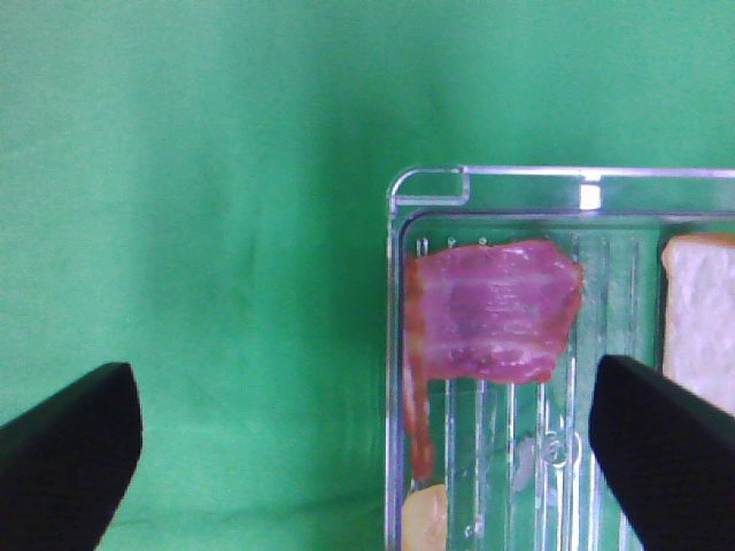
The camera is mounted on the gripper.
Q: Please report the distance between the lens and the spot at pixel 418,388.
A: 8 inches
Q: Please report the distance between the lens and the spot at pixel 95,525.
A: 4 inches
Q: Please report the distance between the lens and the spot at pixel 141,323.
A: 8 inches
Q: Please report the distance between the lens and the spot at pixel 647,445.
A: 4 inches
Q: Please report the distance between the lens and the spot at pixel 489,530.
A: 8 inches
